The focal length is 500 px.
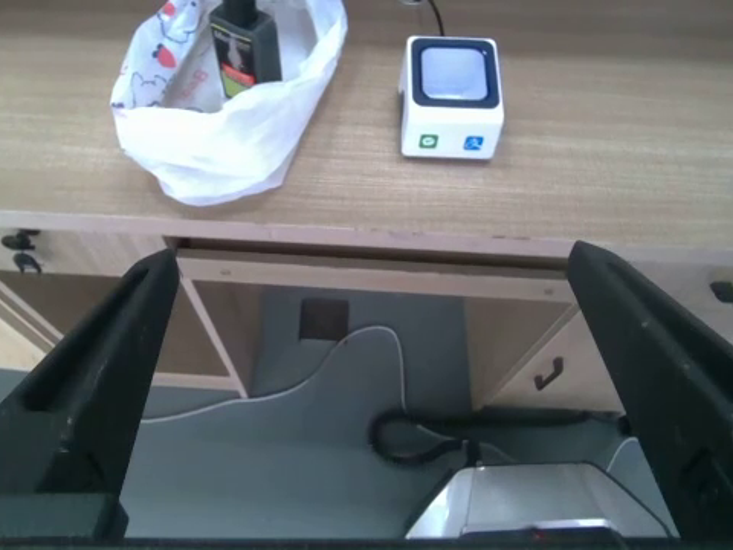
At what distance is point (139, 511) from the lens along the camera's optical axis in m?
0.968

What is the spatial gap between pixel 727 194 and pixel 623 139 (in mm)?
114

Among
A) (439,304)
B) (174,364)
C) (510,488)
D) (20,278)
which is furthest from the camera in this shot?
(439,304)

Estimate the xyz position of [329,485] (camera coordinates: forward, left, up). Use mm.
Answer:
(1026, 80, -437)

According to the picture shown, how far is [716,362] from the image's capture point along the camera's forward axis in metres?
0.095

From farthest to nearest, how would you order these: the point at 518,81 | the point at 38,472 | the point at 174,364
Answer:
the point at 174,364 → the point at 518,81 → the point at 38,472

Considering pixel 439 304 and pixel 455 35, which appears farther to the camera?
pixel 439 304

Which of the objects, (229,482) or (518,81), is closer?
(518,81)

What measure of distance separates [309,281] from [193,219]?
177 millimetres

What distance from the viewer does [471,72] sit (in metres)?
0.518

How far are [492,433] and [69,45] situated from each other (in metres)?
1.044

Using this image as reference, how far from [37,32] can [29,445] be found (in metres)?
0.720

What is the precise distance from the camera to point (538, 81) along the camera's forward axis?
24.29 inches

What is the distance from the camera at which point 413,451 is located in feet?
3.557

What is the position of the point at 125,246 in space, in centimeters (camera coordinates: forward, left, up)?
(53.7, 26.9, 3.1)

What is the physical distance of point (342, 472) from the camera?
1.042m

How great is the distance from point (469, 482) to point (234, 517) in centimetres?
47.6

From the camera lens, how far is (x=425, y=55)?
1.712 feet

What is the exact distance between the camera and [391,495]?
1.030m

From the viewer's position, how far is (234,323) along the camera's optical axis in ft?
2.956

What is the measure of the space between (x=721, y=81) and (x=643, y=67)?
9.1 centimetres

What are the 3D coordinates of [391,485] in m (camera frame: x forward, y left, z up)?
(1.040, -0.049, -0.438)

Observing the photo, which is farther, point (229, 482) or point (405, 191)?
point (229, 482)
